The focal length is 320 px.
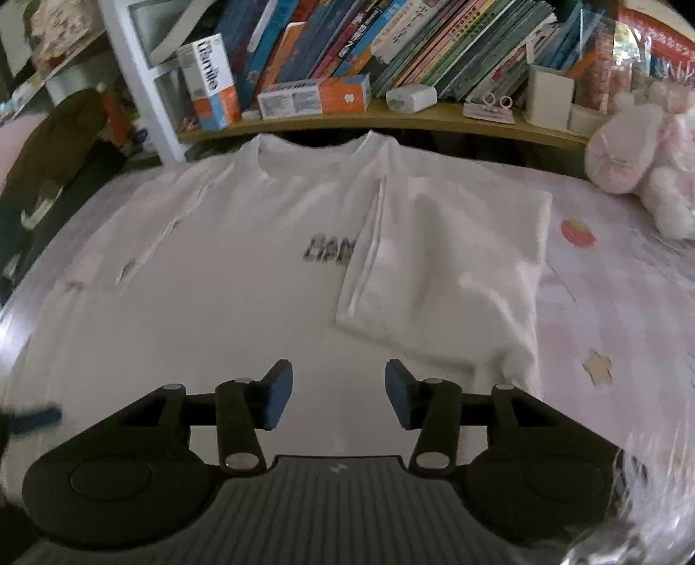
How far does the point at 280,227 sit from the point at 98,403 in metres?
0.22

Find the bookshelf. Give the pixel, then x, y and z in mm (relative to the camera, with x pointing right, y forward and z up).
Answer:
[391, 117], at (67, 348, 208)

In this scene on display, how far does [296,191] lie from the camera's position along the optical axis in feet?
1.05

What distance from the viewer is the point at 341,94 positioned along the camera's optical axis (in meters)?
0.35

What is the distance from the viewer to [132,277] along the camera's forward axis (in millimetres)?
286

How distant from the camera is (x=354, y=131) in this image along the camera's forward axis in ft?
1.35

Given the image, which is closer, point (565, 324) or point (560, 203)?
point (565, 324)

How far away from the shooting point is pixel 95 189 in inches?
19.39

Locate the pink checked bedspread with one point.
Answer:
[617, 278]

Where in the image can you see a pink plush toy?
(643,161)

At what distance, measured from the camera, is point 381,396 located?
0.18m

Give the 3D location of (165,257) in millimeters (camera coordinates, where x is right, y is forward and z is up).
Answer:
(-171, 294, 33)

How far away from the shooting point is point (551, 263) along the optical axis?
218mm

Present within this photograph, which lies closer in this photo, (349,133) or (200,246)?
(200,246)

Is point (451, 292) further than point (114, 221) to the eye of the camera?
No

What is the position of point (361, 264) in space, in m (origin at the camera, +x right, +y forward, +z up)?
(0.019, 0.243, 0.020)

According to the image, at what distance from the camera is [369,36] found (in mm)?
321

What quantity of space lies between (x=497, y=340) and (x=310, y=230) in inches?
7.12

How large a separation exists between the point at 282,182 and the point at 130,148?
0.49 metres

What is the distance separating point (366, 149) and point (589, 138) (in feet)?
0.93
